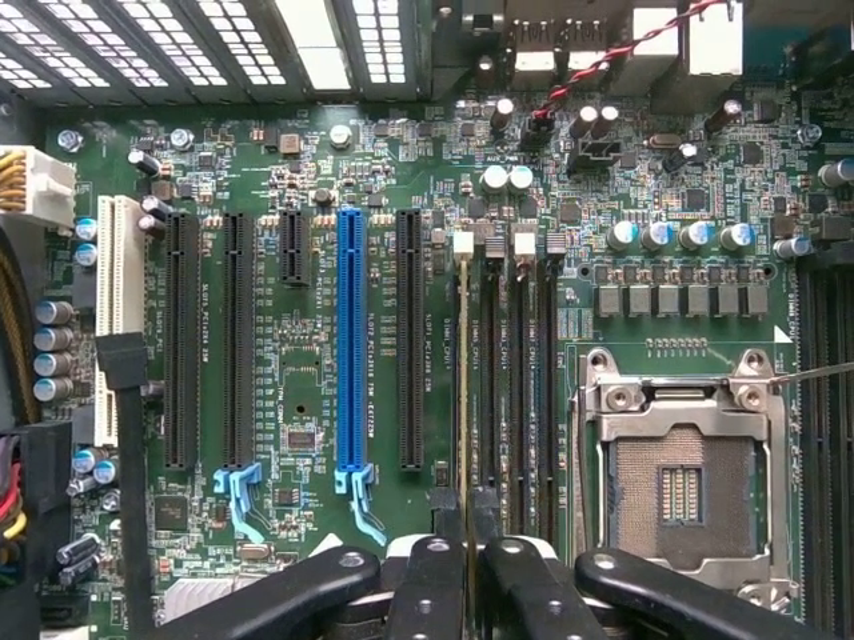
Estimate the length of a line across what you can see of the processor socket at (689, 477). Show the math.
Real span ≈ 7.2 cm
Opposite edges: (584, 482), (785, 473)
Span in pixels = √((785 - 584)² + (482 - 473)²) = 201 px
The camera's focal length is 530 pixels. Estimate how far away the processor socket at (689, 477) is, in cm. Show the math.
Distance from the camera = focal length · real span / span in pixels = 530 · 7.2 / 201 = 19.0 cm
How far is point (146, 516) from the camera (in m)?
0.185
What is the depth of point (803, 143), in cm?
18.8
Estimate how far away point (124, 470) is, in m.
0.176
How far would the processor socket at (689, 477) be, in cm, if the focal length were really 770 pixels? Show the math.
Distance from the camera = focal length · real span / span in pixels = 770 · 7.2 / 201 = 27.6 cm
